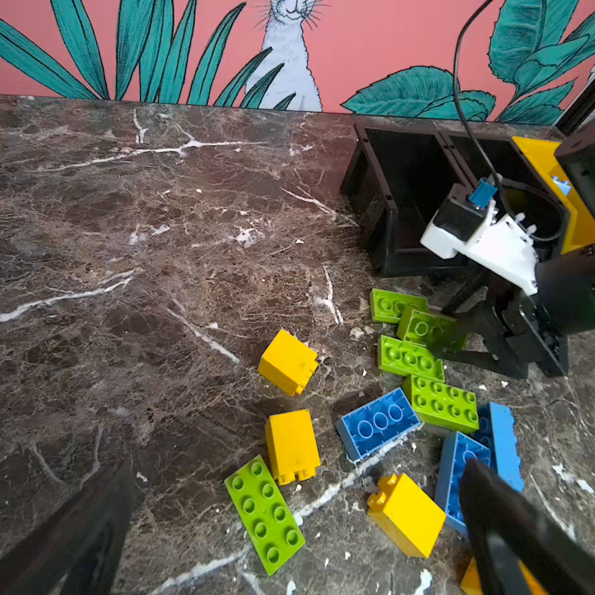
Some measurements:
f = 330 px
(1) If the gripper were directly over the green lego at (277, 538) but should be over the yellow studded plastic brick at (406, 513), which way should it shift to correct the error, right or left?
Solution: Right.
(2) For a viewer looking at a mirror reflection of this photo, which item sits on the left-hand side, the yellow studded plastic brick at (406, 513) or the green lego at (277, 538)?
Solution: The yellow studded plastic brick.
